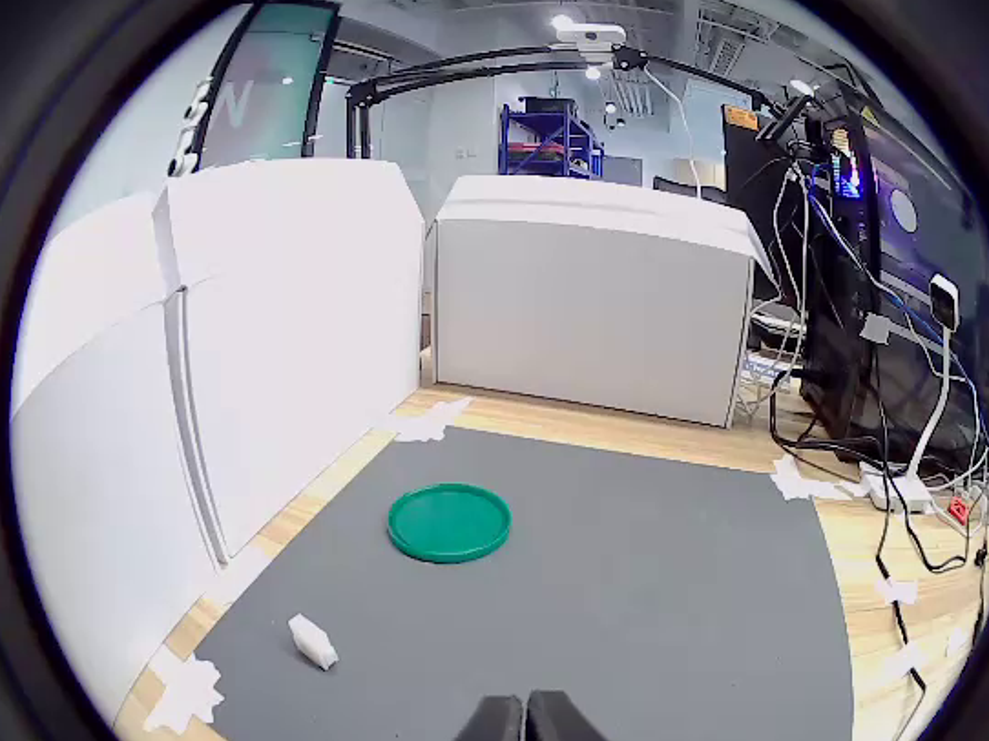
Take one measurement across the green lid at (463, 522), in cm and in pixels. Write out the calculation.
Real size: about 8.7 cm
Edge pixels: (387, 522), (511, 522)
Apparent size = 511 - 387 = 124 px
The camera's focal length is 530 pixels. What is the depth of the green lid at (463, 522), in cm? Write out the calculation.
Distance = focal length * real size / apparent size = 530 * 8.7 / 124 = 37.2 cm
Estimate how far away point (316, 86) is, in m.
2.347
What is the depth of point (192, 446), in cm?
24.7
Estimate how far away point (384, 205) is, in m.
0.439
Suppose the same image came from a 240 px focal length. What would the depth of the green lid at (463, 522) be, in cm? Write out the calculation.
Distance = focal length * real size / apparent size = 240 * 8.7 / 124 = 16.8 cm
